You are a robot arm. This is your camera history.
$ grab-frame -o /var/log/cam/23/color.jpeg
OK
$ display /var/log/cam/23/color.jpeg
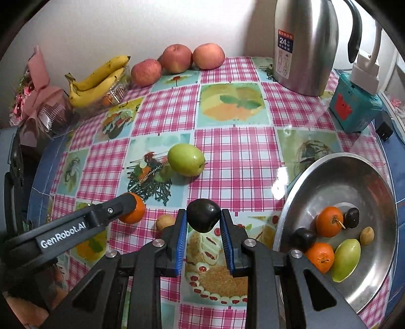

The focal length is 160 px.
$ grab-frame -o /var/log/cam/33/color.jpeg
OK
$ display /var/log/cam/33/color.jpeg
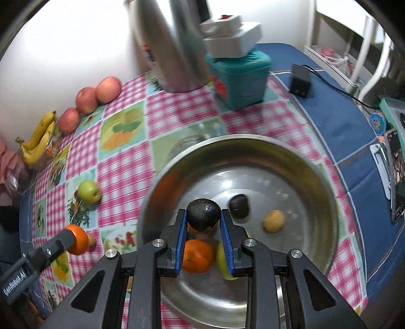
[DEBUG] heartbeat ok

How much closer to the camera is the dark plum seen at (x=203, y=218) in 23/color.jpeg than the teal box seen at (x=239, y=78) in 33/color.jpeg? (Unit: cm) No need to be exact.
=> 6 cm
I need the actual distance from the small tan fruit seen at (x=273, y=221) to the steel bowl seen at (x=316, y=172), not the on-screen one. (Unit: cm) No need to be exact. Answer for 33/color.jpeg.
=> 7 cm
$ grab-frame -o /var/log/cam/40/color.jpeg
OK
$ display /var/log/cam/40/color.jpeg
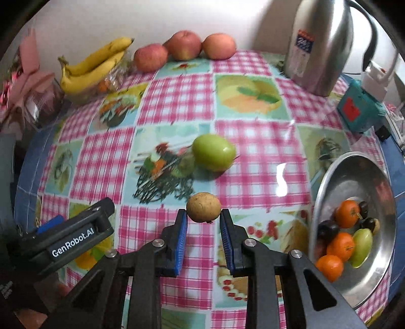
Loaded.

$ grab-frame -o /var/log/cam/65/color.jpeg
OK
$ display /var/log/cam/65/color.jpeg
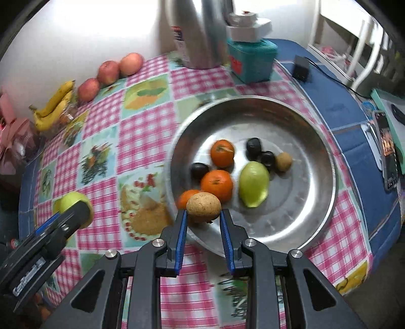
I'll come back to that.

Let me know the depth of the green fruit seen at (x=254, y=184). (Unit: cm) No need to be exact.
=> 16 cm
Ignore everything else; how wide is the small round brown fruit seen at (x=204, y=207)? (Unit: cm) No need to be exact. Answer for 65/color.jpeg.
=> 3 cm
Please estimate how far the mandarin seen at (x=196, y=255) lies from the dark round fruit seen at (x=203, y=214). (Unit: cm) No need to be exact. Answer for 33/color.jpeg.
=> 6 cm
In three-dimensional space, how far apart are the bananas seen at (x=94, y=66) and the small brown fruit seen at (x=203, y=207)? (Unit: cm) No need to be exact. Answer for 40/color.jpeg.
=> 40 cm
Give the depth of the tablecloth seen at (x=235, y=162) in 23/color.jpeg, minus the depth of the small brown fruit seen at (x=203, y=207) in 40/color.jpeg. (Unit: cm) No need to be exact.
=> 9 cm
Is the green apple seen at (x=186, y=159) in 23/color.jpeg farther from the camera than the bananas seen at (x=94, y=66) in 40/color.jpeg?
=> no
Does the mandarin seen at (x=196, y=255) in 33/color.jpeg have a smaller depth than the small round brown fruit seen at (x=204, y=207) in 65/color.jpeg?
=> no
